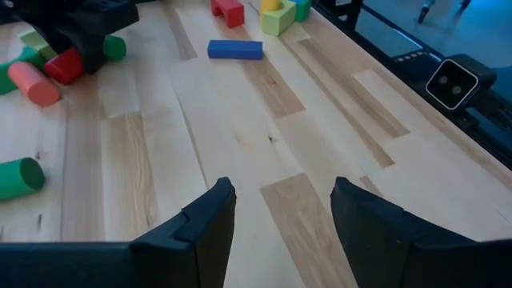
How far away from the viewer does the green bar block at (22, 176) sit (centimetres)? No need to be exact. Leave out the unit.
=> 21
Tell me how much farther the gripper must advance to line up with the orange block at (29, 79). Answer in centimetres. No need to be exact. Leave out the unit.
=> 20
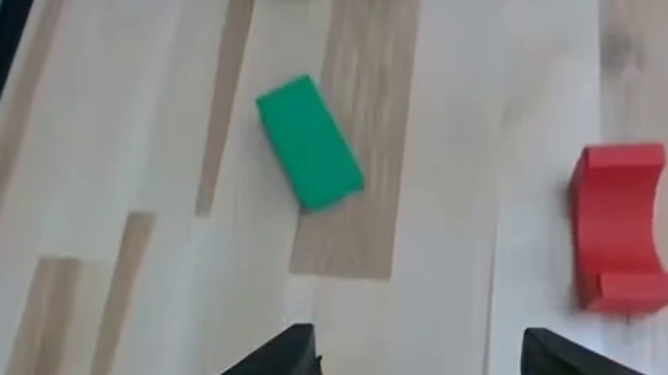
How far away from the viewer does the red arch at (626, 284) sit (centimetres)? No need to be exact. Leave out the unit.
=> 19
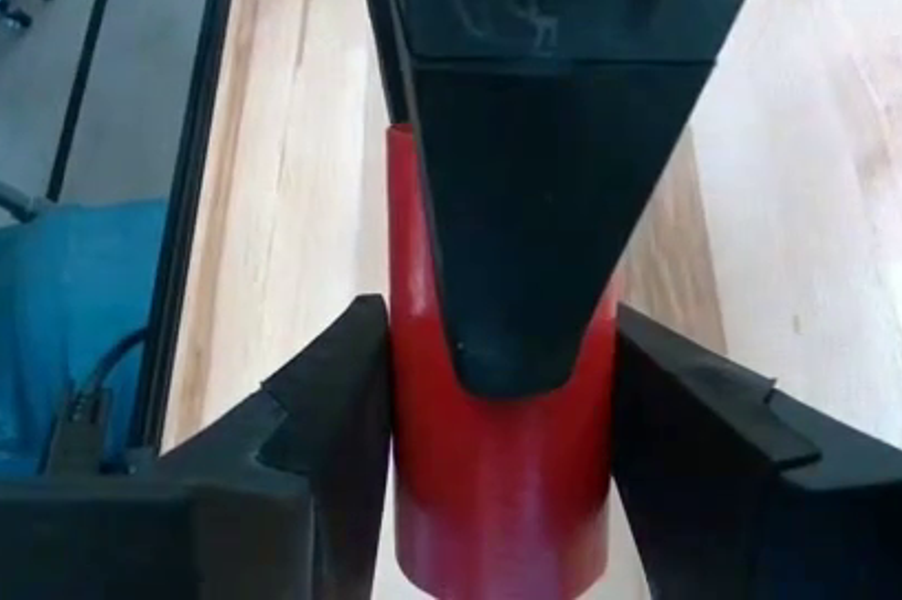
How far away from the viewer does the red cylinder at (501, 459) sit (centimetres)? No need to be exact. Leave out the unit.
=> 8
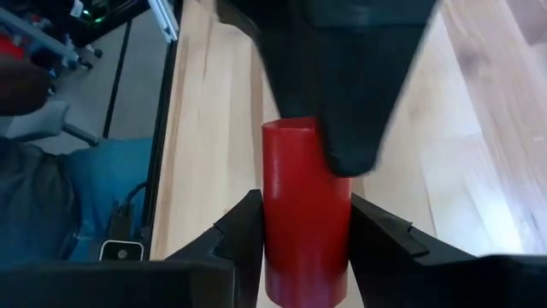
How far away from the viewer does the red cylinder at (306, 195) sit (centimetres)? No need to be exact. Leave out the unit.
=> 8
